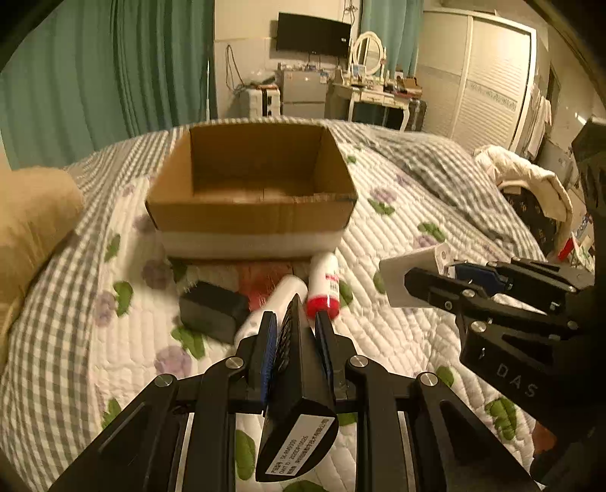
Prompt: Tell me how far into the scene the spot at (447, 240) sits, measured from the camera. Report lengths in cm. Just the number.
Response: 30.1

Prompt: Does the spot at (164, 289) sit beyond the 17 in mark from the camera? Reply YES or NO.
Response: NO

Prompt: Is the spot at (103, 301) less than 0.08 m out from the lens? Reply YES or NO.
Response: NO

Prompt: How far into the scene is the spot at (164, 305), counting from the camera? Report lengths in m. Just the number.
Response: 0.236

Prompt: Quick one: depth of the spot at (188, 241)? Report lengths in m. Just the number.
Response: 0.239

